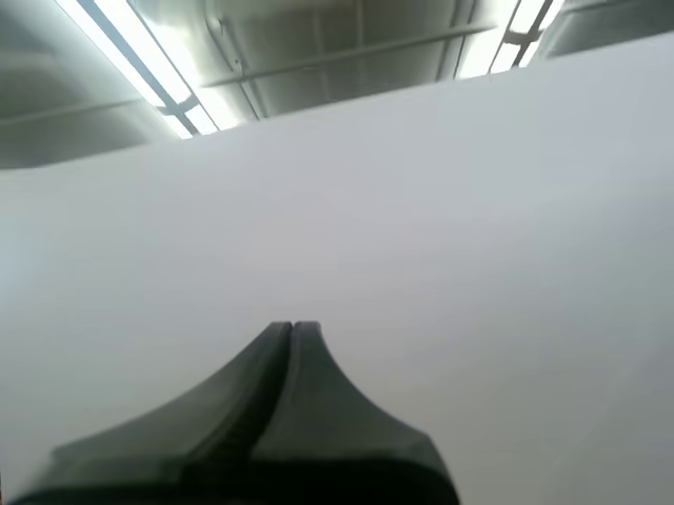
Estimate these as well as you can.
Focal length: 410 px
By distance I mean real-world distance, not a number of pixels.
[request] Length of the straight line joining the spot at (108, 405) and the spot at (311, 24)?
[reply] 165 cm
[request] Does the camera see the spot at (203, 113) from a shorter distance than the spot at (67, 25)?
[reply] no
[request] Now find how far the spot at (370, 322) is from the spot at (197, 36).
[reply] 169 cm
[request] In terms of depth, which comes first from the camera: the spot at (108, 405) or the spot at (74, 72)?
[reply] the spot at (108, 405)
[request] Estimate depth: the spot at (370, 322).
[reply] 53 cm
